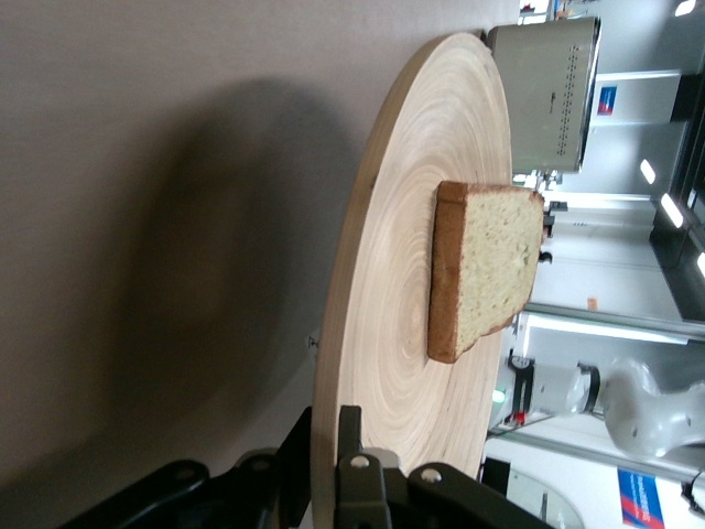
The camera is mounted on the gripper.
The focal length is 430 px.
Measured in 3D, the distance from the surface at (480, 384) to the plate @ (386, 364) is 0.149m.
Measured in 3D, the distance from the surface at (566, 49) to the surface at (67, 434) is 0.824m.
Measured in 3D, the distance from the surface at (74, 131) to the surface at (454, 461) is 0.292m.
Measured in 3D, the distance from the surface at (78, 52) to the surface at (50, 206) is 0.045m.
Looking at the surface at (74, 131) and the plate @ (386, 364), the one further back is the plate @ (386, 364).
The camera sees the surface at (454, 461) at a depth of 0.300m.
